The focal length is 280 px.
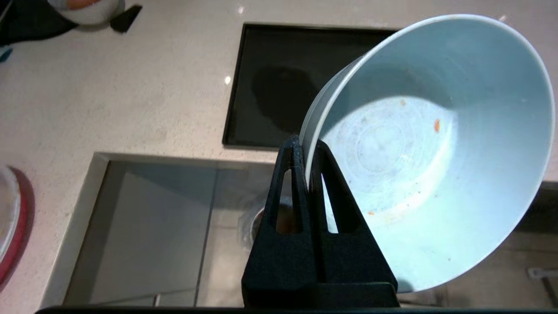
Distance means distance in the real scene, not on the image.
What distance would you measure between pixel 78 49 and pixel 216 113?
29.8cm

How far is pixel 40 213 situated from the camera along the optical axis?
40.1 centimetres

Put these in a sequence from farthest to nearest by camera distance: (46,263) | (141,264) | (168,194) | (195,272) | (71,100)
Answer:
1. (195,272)
2. (168,194)
3. (141,264)
4. (71,100)
5. (46,263)

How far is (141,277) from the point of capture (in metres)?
0.642

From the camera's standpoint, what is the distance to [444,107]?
5.97 inches

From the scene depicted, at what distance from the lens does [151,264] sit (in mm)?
684

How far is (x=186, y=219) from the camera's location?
2.904 ft

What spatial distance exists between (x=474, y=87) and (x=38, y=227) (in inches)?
20.29

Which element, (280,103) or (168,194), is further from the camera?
(168,194)

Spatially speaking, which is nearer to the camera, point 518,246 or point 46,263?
point 46,263

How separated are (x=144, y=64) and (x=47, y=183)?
0.241 metres

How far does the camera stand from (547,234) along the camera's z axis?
3.722ft

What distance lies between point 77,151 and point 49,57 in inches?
8.35

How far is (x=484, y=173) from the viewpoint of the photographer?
14.4 centimetres

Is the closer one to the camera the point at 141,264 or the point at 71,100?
the point at 71,100

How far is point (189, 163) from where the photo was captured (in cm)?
44.9

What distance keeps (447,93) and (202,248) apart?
1166 mm

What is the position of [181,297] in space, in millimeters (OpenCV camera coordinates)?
(-299, 432, 893)

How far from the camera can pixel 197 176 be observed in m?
0.946

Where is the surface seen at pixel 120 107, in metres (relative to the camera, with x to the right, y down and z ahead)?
(-0.255, -0.088, 0.464)

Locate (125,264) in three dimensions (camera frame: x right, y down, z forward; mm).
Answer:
(-307, 211, 575)

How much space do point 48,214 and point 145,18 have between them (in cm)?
38.0

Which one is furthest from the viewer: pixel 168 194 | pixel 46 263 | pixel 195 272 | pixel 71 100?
pixel 195 272
